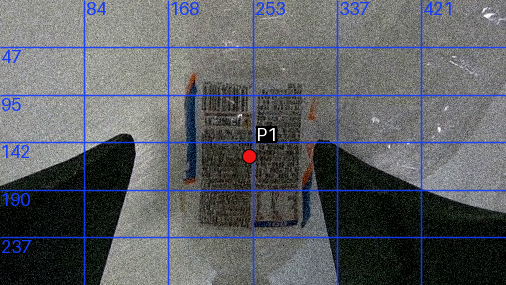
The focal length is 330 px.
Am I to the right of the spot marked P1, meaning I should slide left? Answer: no
